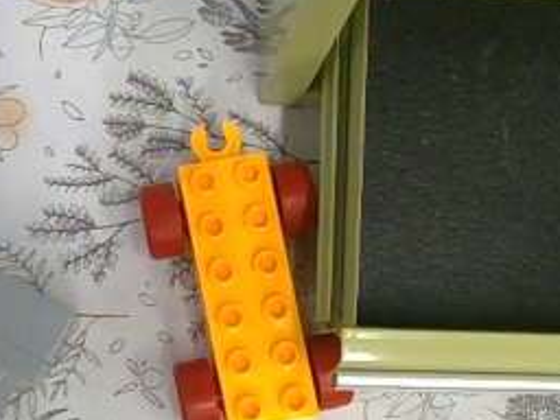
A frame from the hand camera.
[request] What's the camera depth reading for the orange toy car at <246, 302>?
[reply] 0.324m.
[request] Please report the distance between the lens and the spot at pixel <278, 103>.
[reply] That's 0.365m.
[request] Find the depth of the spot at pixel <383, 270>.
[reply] Looks like 0.344m.
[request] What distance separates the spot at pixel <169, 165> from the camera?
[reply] About 0.358m from the camera.
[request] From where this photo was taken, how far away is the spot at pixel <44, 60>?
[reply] The depth is 0.359m.
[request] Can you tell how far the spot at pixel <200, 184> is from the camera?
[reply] Around 0.330m.
